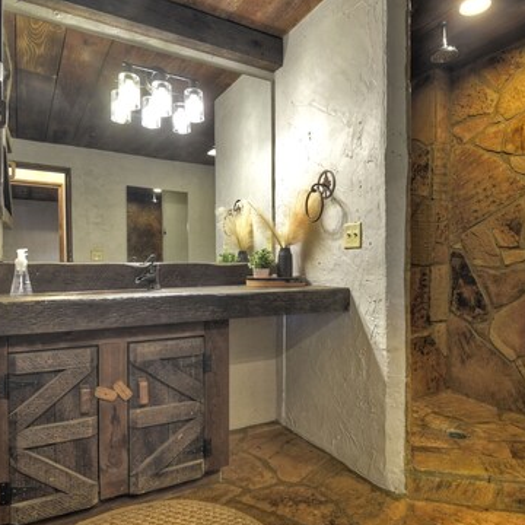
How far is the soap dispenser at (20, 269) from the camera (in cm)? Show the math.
Endpoints: (21, 248), (21, 295)
True span: about 19.0 cm
Span in pixels = 295 - 248 = 47 px
Focal length: about 400 px
Distance from the camera = focal length * true span / span in pixels = 400 * 19.0 / 47 = 161.7 cm
